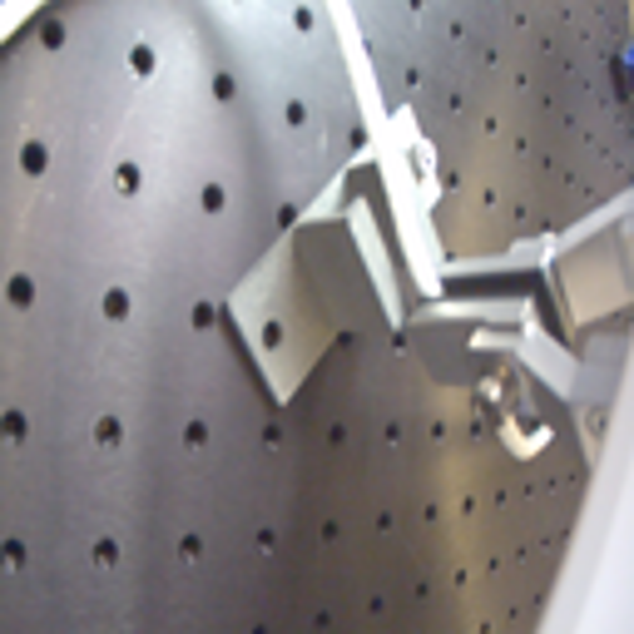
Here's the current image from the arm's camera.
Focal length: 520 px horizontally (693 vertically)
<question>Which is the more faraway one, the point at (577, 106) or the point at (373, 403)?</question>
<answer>point at (577, 106)</answer>
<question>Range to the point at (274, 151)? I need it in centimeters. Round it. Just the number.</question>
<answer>15</answer>
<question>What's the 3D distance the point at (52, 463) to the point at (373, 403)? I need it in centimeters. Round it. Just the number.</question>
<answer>11</answer>
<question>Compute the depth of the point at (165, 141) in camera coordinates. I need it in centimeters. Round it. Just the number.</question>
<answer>13</answer>
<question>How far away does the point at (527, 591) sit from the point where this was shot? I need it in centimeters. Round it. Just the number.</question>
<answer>25</answer>
